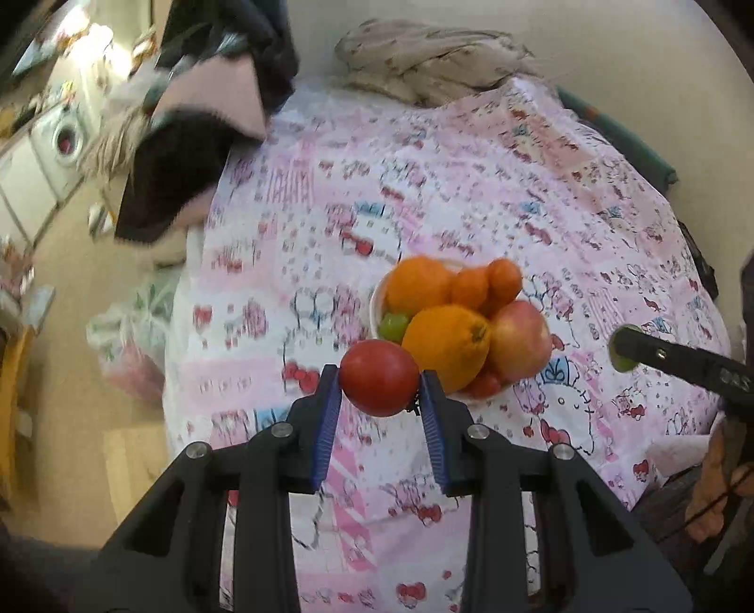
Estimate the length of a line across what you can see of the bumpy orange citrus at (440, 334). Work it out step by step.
True size ≈ 7.6 cm
Opposite edges: (416, 314), (481, 368)
Size in pixels = sqrt((481 - 416)^2 + (368 - 314)^2) = 85 px
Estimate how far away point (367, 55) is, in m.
0.795
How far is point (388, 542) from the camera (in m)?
0.192
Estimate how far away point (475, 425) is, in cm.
8.0
